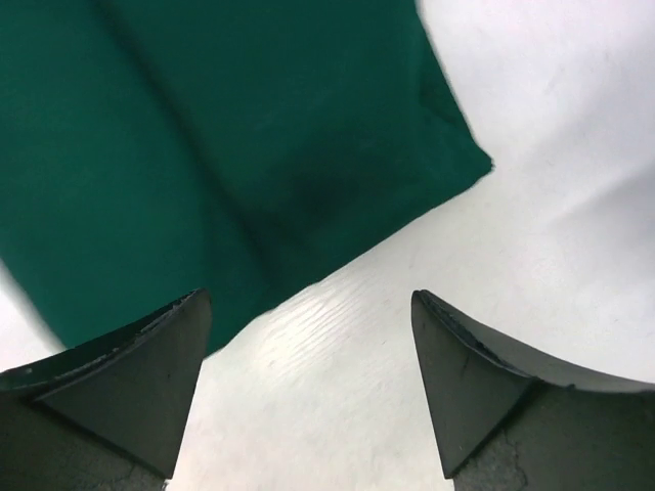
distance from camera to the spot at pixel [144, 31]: 9.4 inches
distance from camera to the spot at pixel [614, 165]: 12.0 inches
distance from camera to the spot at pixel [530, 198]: 11.9 inches
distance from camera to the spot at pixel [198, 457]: 11.8 inches
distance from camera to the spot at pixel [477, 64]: 10.9 inches
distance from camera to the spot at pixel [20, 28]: 8.5 inches
